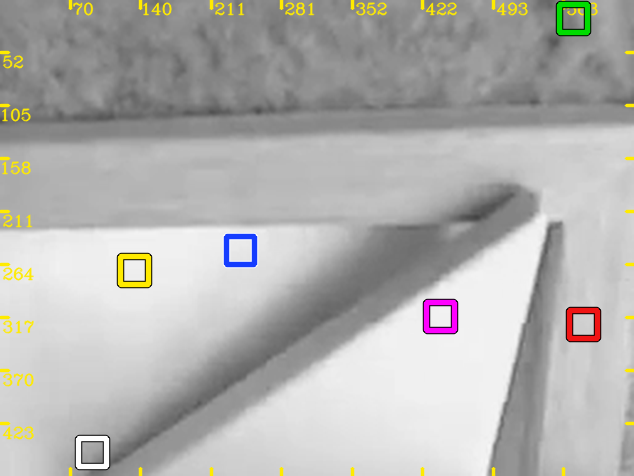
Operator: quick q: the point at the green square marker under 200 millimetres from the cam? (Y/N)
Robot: Y
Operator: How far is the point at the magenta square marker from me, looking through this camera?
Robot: 125 millimetres
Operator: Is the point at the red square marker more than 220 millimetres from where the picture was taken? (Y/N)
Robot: N
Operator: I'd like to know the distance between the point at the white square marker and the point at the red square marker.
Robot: 63 millimetres
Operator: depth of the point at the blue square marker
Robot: 130 millimetres
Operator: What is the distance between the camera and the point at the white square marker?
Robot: 142 millimetres
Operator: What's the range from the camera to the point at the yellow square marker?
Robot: 131 millimetres
